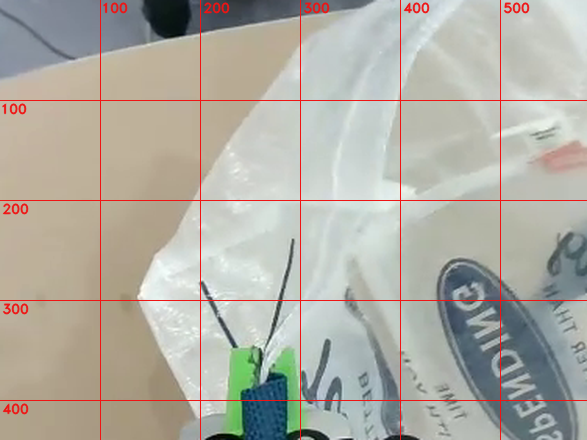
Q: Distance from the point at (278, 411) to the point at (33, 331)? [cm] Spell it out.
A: Twenty-nine centimetres.
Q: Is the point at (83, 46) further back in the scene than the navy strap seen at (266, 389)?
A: Yep.
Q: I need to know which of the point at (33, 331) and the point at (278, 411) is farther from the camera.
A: The point at (33, 331).
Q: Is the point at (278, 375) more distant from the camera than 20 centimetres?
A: Nope.
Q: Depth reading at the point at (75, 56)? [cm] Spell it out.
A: One hundred thirty-eight centimetres.
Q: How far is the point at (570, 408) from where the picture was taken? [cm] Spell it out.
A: Twenty-one centimetres.
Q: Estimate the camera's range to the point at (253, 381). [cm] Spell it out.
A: Thirteen centimetres.
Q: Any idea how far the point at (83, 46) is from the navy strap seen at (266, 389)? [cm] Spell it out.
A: One hundred forty-eight centimetres.
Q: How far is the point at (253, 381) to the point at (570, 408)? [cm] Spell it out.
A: Sixteen centimetres.
